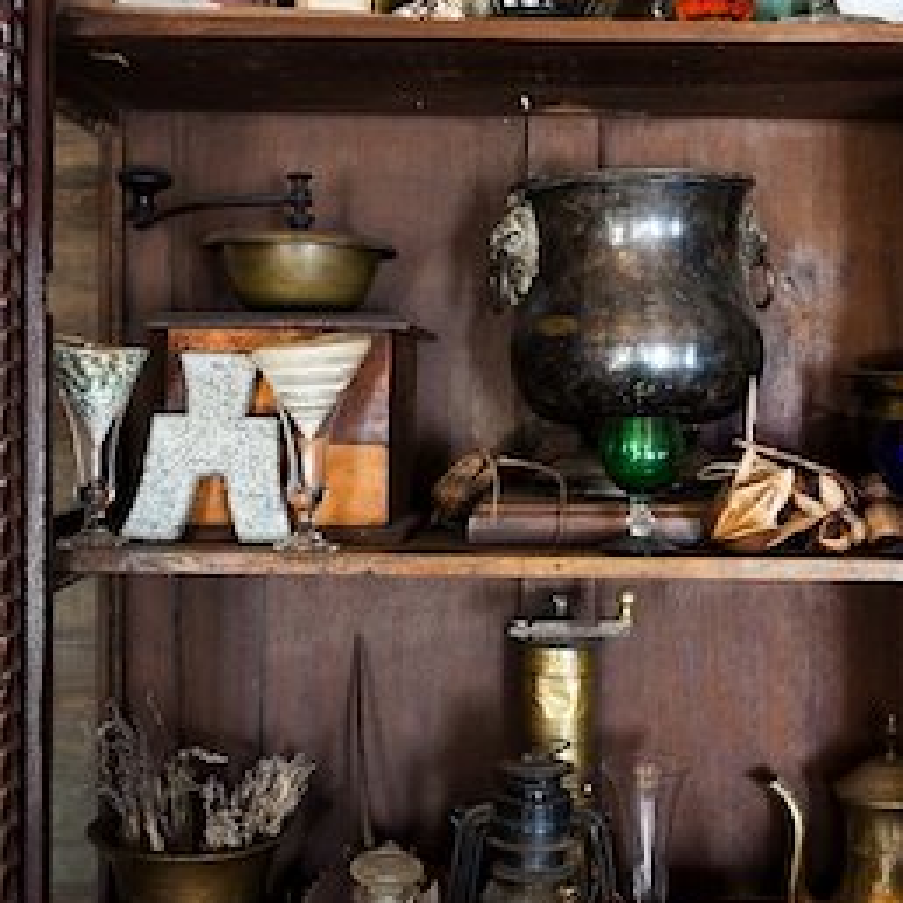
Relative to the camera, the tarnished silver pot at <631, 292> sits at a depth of 1.69 m.
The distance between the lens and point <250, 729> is 1.87 m.
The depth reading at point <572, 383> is 1.70 m.
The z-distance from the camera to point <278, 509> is 1.67 m.
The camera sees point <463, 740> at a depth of 1.87 m.
